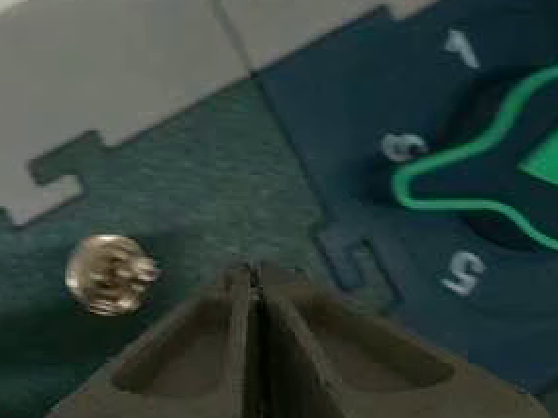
**Question:** What's the top switch's width?
**Answer:** 0.7 inches

**Question:** depth of the green knob
**Answer:** 7.2 inches

**Question:** From the camera, how far is the top switch?
**Answer:** 7.2 inches

